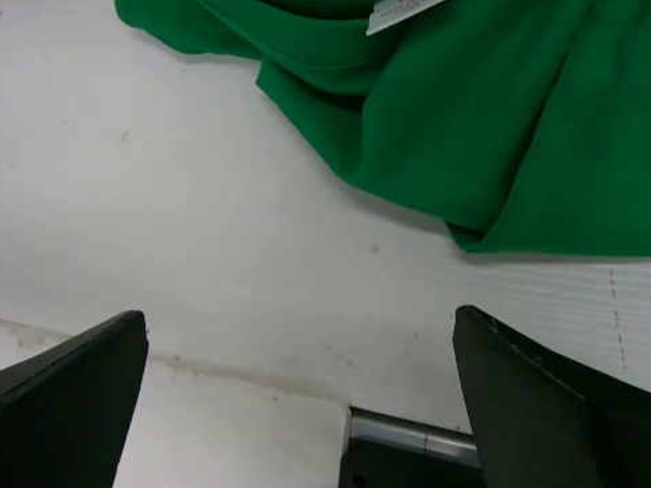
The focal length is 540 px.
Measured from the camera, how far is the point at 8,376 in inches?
3.73

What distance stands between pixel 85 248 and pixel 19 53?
0.12 metres

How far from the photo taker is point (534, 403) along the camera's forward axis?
0.306 ft

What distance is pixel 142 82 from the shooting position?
0.28m

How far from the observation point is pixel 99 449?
0.378 ft

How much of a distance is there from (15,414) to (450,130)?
0.520 ft

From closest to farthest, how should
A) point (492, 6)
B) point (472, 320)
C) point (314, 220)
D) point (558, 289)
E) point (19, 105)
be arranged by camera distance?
1. point (472, 320)
2. point (492, 6)
3. point (558, 289)
4. point (314, 220)
5. point (19, 105)

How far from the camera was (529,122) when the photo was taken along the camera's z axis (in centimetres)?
18.4

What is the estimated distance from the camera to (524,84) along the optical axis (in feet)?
0.59

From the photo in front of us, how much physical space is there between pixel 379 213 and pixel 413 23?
8.2 centimetres

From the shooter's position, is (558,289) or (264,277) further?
(264,277)

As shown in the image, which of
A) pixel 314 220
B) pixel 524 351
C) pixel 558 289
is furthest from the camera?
pixel 314 220

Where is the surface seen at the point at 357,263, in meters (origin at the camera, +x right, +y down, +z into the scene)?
(0.015, 0.009, 0.241)

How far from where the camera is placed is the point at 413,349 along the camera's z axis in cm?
23.4

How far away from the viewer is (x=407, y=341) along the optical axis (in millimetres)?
234

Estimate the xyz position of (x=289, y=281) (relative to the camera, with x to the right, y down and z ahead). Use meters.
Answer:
(-0.017, 0.018, 0.253)

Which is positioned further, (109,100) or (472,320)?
(109,100)

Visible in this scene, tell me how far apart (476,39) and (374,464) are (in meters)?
0.18

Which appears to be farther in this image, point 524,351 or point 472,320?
point 472,320

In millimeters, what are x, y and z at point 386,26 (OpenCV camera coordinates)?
(20, -73, 179)

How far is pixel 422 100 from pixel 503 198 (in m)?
0.05

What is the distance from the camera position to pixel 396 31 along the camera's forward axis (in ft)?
0.62

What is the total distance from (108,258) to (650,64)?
261mm
